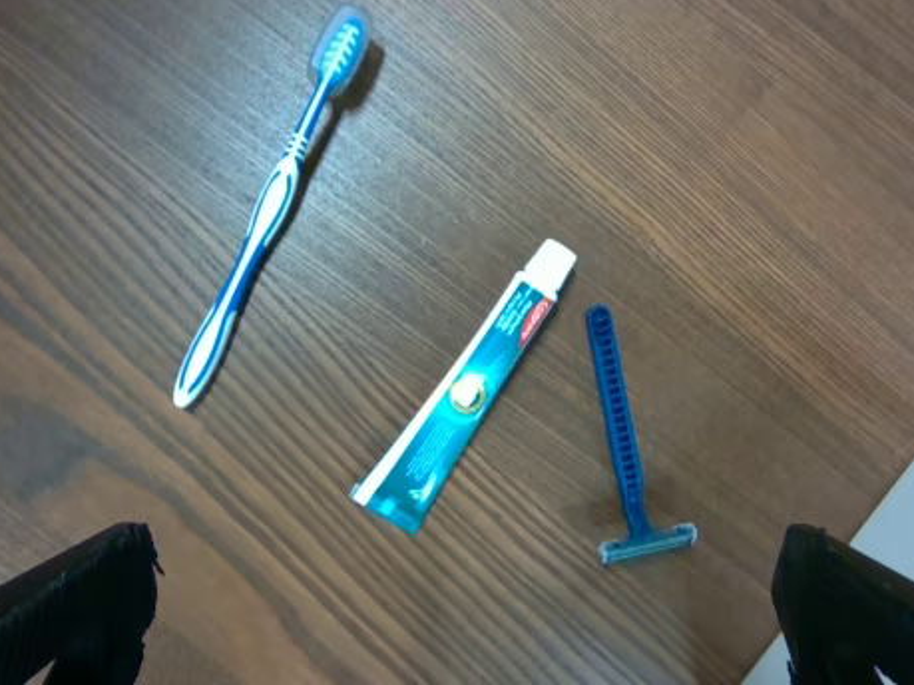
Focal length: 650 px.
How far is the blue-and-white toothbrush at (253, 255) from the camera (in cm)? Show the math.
Actual size: about 18.8 cm
Edge pixels: (190, 405), (358, 8)
Size in the image = sqrt((358 - 190)^2 + (405 - 8)^2) = 431 px
Depth = focal length * actual size / size in the image = 650 * 18.8 / 431 = 28.4 cm
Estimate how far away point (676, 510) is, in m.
0.300
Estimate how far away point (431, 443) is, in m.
0.282
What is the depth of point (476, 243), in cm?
29.4
